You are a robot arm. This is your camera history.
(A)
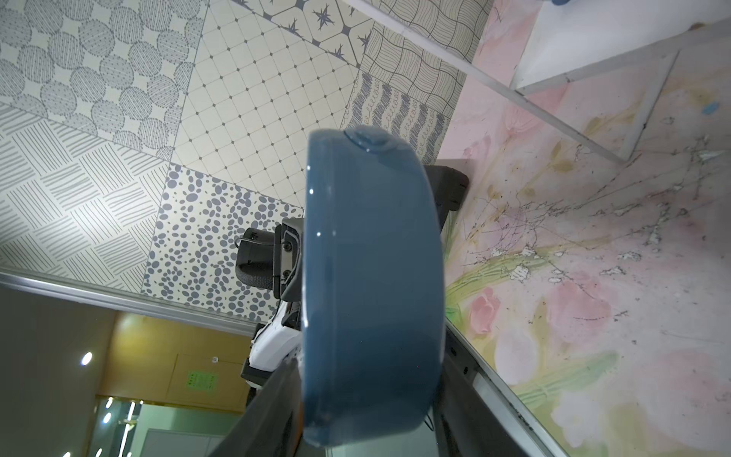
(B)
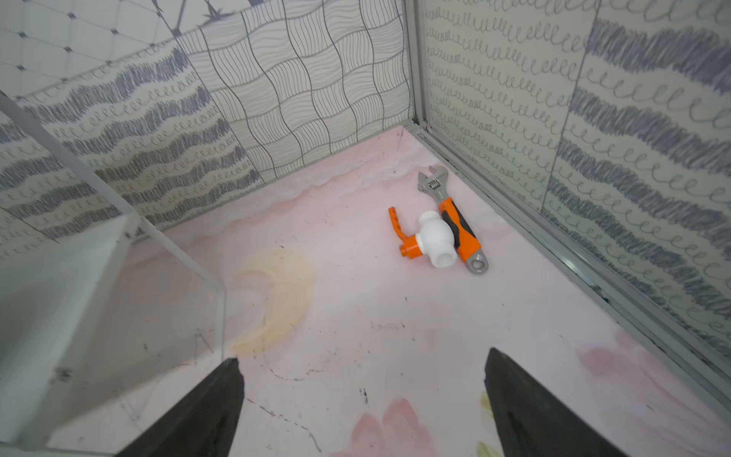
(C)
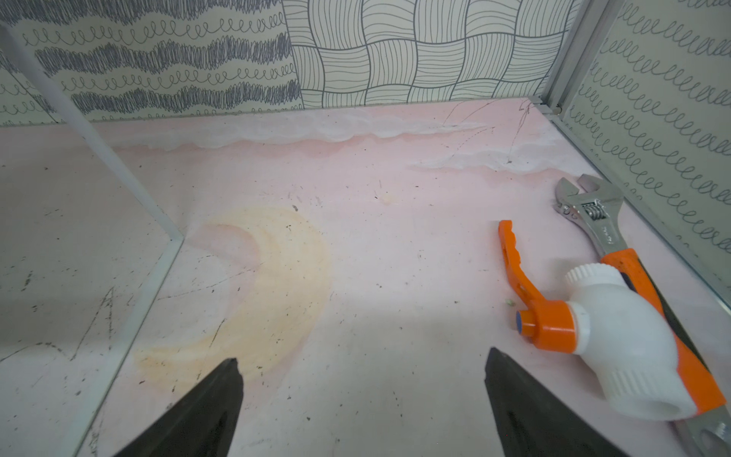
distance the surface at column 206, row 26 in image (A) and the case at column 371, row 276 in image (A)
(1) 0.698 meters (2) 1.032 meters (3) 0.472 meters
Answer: 1
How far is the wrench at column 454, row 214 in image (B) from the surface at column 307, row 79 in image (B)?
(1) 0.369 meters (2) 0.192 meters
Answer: 1
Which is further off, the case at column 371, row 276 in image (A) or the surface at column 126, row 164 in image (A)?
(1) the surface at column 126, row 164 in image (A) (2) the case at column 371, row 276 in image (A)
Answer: 1
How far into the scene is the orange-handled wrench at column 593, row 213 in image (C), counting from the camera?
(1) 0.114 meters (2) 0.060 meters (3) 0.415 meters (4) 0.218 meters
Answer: 4
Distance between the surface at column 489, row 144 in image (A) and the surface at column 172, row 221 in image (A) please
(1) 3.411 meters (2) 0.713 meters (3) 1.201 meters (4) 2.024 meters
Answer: 2
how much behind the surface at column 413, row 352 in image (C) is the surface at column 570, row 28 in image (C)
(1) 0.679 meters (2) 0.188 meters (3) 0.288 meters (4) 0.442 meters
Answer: 2
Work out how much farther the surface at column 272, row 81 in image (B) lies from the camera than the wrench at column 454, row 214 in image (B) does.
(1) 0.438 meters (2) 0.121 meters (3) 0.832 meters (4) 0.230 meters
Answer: 2
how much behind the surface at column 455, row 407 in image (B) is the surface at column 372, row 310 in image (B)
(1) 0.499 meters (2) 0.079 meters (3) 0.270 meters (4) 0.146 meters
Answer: 2
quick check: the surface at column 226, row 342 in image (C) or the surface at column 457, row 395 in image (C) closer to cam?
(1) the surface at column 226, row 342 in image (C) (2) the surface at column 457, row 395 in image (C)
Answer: 2
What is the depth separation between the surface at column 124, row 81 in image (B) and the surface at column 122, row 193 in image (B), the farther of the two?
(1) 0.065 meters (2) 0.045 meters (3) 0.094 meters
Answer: 3
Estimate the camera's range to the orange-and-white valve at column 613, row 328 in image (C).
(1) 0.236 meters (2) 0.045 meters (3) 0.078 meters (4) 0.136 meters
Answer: 4
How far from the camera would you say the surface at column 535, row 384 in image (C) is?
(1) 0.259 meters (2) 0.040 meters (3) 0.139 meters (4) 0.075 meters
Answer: 4
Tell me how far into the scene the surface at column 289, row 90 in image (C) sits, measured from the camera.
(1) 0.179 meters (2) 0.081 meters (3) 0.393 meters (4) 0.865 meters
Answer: 3
